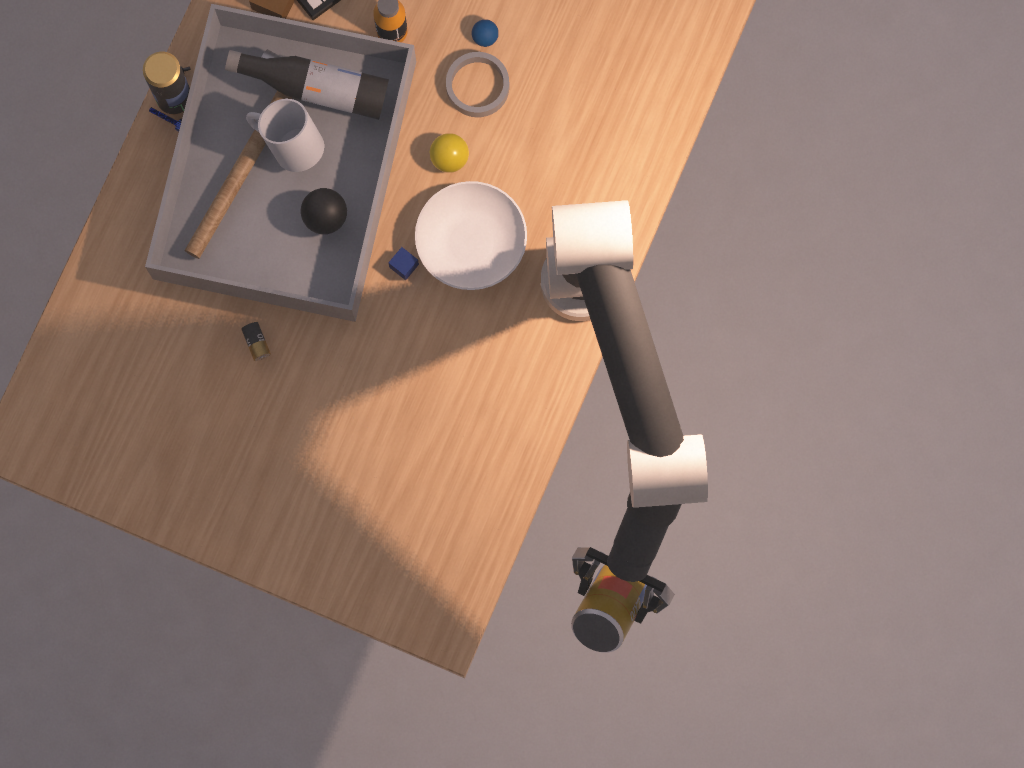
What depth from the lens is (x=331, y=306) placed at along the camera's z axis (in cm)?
345.5

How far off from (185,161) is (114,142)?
0.985 meters

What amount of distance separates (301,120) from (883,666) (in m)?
1.511

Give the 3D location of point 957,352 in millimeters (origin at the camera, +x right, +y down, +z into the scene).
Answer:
(803, -57, 4418)

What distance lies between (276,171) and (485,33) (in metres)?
0.364

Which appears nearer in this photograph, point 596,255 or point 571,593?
point 596,255

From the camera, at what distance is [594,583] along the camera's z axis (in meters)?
3.299

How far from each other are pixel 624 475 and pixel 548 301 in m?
0.934

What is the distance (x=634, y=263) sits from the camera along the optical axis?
3.538 meters

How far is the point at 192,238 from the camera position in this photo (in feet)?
11.563

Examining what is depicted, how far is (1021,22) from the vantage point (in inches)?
178.72

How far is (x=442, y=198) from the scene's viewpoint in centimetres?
352.8

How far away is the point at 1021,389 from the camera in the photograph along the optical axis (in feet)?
14.450

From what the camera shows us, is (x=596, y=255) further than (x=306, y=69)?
No

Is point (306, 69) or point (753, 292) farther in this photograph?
point (753, 292)

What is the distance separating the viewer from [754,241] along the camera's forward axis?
4.461m

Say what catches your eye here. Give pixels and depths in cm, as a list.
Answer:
- mug [289,134]: 355.6 cm

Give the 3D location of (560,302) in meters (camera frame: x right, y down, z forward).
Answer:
(0.069, -0.116, 3.492)
